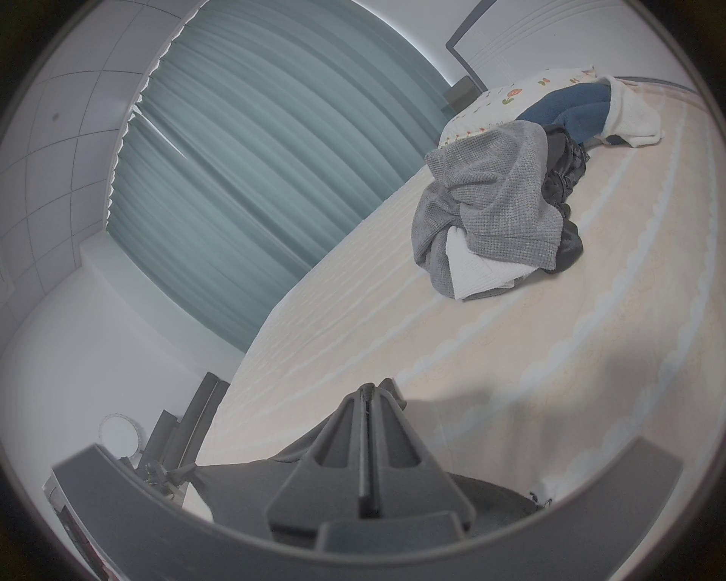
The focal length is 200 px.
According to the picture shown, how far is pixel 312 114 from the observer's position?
3.289ft

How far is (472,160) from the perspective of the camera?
18.4 centimetres

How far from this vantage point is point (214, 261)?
1.572 m

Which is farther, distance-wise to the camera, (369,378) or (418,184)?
(418,184)

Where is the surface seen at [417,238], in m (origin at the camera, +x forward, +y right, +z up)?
(0.296, 0.087, 0.082)

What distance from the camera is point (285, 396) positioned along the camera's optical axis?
39.4 centimetres

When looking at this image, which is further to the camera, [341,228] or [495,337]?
[341,228]

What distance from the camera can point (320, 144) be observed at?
3.664 ft

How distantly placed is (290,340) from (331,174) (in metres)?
1.144

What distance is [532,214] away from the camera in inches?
4.79

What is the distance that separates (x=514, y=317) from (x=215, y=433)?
3.345 feet

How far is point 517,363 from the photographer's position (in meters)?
0.129

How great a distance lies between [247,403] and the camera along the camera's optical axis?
539 millimetres

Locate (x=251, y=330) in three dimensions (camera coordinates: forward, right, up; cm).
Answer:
(207.7, -129.1, -45.4)

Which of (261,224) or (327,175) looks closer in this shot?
(327,175)

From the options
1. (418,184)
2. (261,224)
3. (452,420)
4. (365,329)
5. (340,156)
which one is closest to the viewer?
(452,420)

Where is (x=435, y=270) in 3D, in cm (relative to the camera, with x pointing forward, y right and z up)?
(25.0, 9.7, 2.7)

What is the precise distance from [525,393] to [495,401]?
24 mm

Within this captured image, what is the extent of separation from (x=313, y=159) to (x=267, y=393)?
1376mm

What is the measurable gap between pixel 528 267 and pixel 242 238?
1813 mm

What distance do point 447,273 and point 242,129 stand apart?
165.8 centimetres

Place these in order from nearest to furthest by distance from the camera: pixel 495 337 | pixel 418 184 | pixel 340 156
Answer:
pixel 495 337
pixel 418 184
pixel 340 156

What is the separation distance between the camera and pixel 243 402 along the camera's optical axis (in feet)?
1.893
